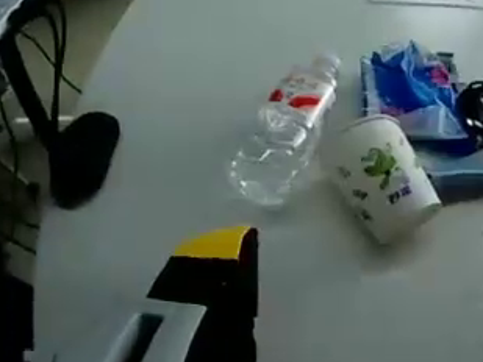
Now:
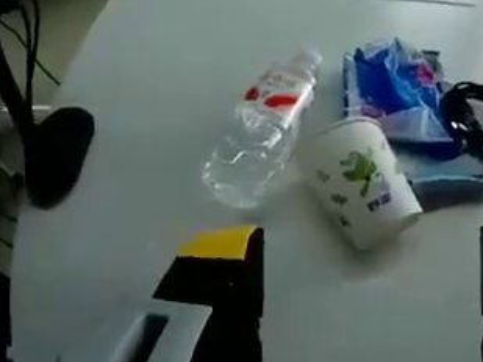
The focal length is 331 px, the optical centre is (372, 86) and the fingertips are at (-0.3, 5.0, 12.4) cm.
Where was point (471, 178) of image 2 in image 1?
out of view
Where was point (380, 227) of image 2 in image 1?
[400, 220]
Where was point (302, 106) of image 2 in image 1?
[324, 106]
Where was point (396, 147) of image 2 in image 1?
[415, 143]
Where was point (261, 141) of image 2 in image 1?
[287, 139]
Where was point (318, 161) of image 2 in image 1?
[339, 158]
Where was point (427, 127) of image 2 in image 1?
[444, 125]
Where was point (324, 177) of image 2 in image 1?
[345, 173]
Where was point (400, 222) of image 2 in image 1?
[420, 214]
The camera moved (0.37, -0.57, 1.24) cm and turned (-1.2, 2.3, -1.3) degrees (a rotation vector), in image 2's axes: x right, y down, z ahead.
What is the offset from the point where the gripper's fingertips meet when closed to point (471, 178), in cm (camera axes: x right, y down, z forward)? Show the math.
In image 1: out of view, so can't triangulate
Depth ≈ 26.9 cm
Right of the camera ≈ 8.5 cm
Down from the camera ≈ 8.0 cm
From the fingertips = (right, down, depth) - fingertips = (8.5, 8.0, 26.9) - (-0.3, 5.0, 12.4) = (8.8, 3.0, 14.5) cm
Between the fingers? no
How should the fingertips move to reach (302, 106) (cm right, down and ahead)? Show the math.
In image 1: (324, 106)
Lens distortion: small
With the camera's turn undone = (324, 106) rotated by (1.2, -2.3, 1.3) degrees = (310, 98)
Shift in x = 310 - 302 = 8 px, too small to triangulate
Depth ≈ 26.2 cm
Right of the camera = (x - centre x) · depth / focal length = (302 - 372) · 26.2 / 331 = -5.5 cm
Down from the camera = (y - centre y) · depth / focal length = (106 - 86) · 26.2 / 331 = 1.6 cm
From the fingertips = (right, down, depth) - fingertips = (-5.5, 1.6, 26.2) - (-0.3, 5.0, 12.4) = (-5.2, -3.4, 13.8) cm
Between the fingers? no
